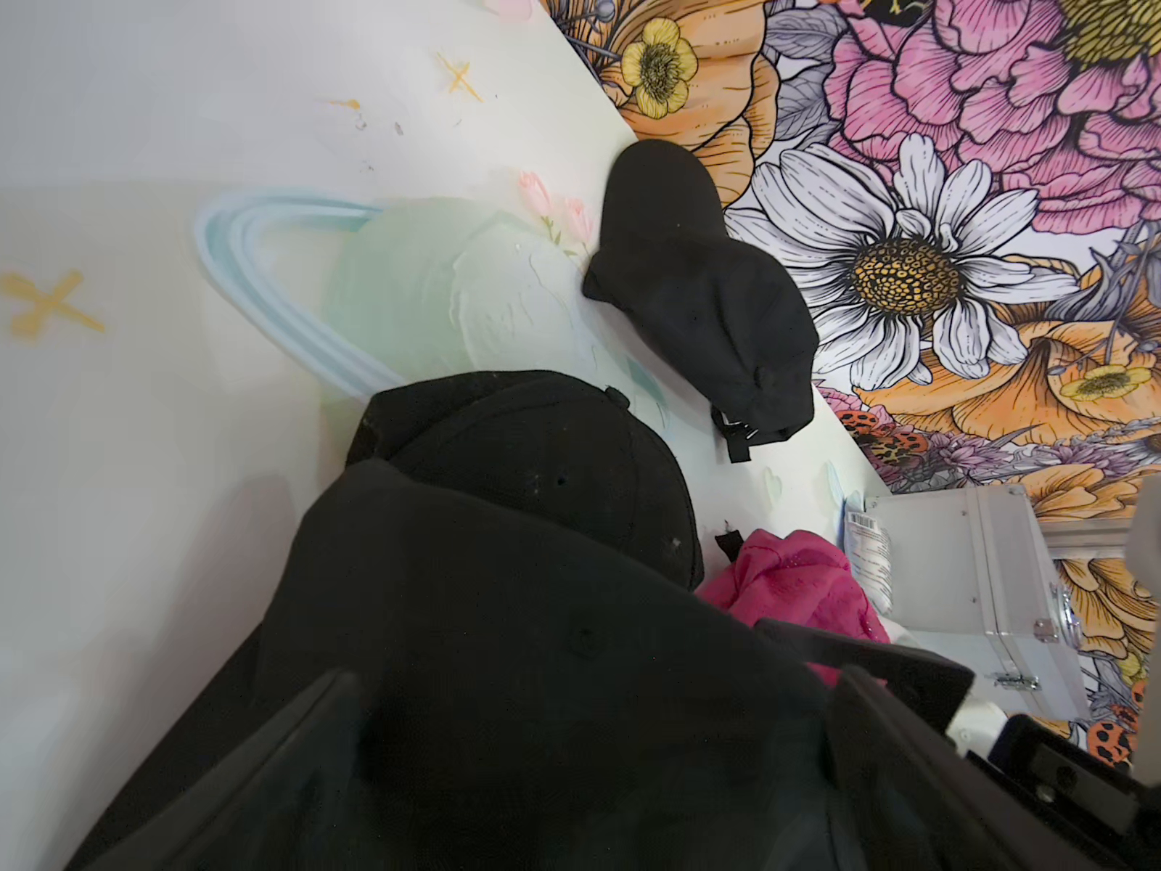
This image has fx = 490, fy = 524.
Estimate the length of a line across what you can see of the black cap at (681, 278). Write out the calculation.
True span ≈ 22.6 cm
Edge pixels: (607, 185), (800, 427)
Apparent span = sqrt((800 - 607)^2 + (427 - 185)^2) = 310 px
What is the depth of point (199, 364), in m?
0.168
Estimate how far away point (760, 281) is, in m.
0.325
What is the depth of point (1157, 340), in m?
0.459
